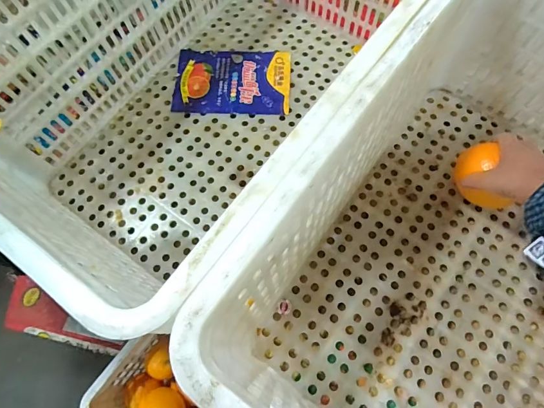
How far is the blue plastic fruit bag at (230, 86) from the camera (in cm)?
66.2
